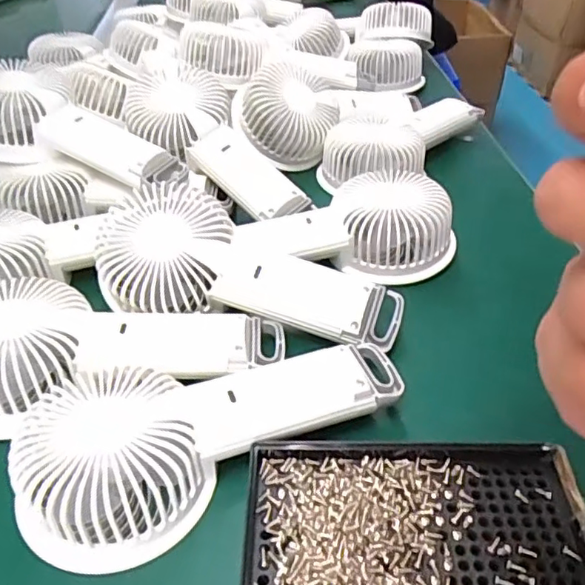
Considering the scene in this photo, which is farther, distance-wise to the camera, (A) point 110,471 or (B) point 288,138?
(B) point 288,138

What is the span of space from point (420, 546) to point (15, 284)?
24.3cm

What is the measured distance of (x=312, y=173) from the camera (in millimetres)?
484

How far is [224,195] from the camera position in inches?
16.45

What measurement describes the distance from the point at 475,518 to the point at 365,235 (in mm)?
192

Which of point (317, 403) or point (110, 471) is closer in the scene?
point (110, 471)

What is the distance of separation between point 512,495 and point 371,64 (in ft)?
1.547

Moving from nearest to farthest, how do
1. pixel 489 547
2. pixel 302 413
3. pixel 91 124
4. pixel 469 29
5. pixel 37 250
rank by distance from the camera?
pixel 489 547, pixel 302 413, pixel 37 250, pixel 91 124, pixel 469 29

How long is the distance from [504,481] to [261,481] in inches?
4.23

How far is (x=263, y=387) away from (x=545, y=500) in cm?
13.3

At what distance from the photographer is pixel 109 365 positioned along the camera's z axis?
11.30 inches

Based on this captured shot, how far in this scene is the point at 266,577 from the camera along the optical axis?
0.220m

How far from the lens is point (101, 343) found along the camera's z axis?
292 millimetres

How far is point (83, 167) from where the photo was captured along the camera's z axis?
0.405 meters

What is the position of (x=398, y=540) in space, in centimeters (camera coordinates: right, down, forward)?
(4.3, 10.0, 22.8)

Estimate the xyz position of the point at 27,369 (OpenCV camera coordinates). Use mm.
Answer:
(-130, 38, 277)

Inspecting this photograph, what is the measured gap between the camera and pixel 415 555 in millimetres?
224

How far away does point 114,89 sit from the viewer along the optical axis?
0.472 metres

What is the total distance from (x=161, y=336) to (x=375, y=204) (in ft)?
0.534

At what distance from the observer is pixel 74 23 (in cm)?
217.6

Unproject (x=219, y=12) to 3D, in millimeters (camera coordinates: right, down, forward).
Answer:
(-75, -288, 581)

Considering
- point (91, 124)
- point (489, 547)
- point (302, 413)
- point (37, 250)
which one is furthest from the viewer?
point (91, 124)

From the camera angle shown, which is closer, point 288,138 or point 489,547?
point 489,547
